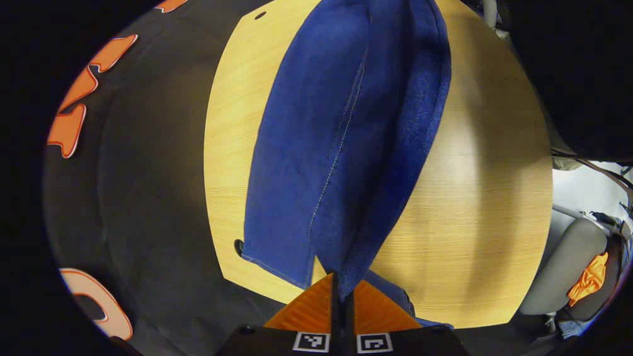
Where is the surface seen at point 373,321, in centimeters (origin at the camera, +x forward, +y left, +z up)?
(7.2, -2.6, -8.0)

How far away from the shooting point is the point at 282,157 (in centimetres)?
35.5

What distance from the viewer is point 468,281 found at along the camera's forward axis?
209 millimetres

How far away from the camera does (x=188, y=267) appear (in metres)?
0.442

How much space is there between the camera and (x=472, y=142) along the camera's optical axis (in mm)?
218

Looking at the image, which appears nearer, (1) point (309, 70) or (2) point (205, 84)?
(1) point (309, 70)

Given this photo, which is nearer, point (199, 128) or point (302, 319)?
point (302, 319)

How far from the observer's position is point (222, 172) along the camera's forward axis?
1.652 ft

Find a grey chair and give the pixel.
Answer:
(563,261)

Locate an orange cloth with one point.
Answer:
[589, 280]

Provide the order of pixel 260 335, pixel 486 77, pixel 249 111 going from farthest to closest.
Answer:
pixel 249 111, pixel 486 77, pixel 260 335

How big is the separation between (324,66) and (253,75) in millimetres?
247

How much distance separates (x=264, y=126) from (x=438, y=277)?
0.434 metres

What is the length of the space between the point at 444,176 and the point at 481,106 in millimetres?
140

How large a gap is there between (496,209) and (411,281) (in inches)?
7.41

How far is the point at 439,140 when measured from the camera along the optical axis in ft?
0.801

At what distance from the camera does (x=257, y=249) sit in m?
0.414

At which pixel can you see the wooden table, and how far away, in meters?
(482, 215), 0.209 meters

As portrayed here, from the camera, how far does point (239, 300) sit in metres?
0.545

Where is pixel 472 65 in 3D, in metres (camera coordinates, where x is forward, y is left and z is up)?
(0.202, -0.237, 0.220)
